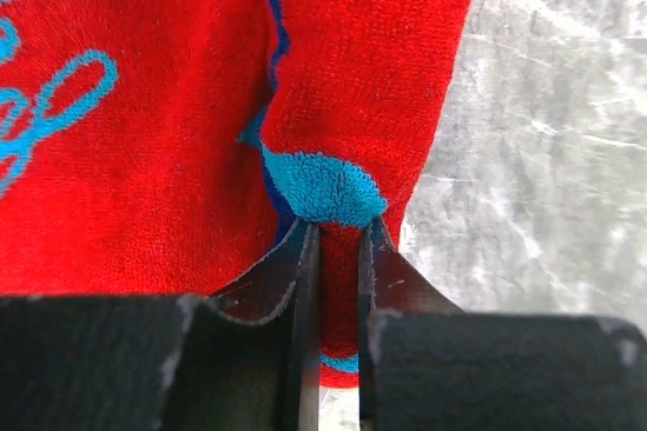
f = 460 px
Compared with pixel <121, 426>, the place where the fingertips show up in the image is higher.
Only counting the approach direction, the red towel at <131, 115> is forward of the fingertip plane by 1.8 centimeters.
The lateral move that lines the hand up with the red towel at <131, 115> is 6.5 centimeters to the left.
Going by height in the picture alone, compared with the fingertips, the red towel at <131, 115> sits higher.
